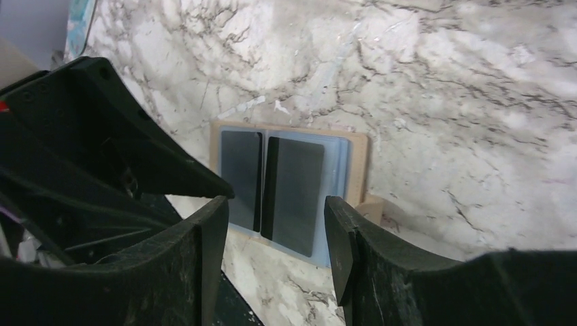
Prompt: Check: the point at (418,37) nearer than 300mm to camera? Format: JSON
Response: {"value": true}

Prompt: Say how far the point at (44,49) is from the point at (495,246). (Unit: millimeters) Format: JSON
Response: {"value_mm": 736}

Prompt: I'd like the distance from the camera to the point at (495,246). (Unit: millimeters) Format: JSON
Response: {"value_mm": 161}

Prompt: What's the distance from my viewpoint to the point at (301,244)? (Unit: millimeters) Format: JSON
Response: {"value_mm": 230}

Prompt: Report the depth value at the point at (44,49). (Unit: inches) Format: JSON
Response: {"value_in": 21.4}

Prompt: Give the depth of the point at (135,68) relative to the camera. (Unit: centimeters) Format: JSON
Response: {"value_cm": 37.8}

